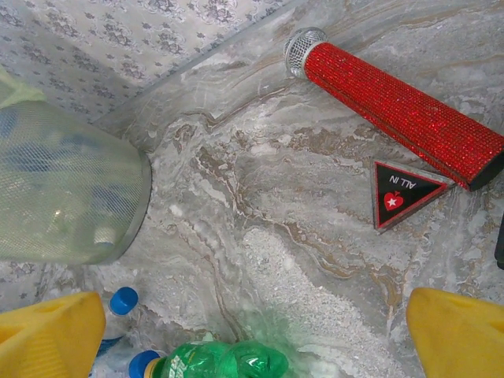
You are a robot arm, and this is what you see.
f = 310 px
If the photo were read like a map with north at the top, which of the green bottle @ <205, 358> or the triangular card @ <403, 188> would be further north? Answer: The triangular card
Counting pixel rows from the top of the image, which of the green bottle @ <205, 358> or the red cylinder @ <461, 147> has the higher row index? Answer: The green bottle
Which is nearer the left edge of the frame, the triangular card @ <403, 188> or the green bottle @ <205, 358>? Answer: The green bottle
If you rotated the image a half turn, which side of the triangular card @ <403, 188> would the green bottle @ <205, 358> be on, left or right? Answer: Right
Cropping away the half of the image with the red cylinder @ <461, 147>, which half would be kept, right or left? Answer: Left
